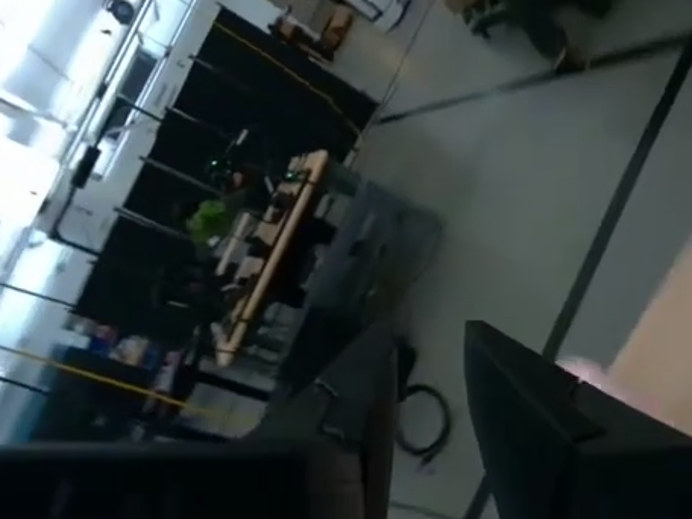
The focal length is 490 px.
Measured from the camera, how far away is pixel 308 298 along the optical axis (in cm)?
276.2

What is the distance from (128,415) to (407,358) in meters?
1.485

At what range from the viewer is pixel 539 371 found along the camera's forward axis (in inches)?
2.99

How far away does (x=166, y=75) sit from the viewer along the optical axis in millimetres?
4396

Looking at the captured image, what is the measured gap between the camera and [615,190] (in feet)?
5.869

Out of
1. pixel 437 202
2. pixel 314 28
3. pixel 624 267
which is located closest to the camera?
pixel 624 267

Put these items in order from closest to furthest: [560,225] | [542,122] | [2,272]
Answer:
1. [560,225]
2. [542,122]
3. [2,272]

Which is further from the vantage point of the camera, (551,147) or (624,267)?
(551,147)

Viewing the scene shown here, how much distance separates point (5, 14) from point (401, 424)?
4477mm

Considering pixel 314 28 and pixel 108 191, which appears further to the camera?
pixel 314 28

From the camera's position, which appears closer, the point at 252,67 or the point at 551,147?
the point at 551,147

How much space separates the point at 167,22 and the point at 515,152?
348.2 centimetres

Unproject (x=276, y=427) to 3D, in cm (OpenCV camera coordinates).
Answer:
(-0.9, 2.1, 6.2)

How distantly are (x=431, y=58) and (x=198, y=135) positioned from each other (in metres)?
2.113

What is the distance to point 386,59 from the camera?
5094mm

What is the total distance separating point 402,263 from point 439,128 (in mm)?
1063

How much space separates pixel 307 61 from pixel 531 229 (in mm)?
3228

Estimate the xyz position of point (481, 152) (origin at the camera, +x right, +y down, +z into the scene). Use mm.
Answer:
(783, -615, 2771)

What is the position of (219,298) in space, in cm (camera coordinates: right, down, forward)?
(-75.8, 23.4, 303.0)

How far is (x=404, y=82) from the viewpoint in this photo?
4480mm

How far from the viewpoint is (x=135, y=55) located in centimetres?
434.7

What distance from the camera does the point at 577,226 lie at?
188.6 cm

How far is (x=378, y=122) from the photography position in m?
4.572
